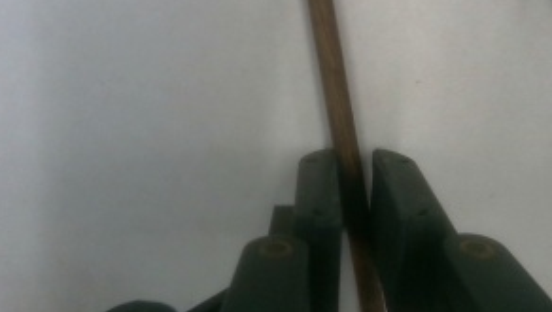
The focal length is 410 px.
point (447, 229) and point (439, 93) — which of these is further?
point (439, 93)

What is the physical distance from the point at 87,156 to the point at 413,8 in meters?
0.091

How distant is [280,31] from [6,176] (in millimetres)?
81

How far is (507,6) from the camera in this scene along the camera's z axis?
0.097 metres

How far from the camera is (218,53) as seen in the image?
0.104 metres

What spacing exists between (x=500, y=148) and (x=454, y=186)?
1.6 centimetres

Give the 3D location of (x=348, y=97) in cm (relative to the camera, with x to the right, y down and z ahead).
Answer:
(1.9, -1.5, 10.4)

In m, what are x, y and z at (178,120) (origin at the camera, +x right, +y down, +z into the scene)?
(-0.024, -0.009, 0.108)

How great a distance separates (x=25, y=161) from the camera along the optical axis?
0.369 feet

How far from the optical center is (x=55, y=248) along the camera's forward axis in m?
0.117

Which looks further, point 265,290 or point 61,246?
point 61,246

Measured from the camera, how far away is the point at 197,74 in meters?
0.105

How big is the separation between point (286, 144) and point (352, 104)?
20mm

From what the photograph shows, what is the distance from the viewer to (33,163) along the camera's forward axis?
113mm

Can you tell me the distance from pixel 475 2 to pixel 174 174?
8.8 centimetres

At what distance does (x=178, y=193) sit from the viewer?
112mm

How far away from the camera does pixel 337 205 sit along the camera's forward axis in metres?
0.074

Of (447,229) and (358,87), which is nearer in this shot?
(447,229)

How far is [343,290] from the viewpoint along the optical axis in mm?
98

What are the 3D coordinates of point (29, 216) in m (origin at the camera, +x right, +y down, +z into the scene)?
(-0.065, 0.016, 0.116)

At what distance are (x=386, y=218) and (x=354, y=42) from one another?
0.047 metres
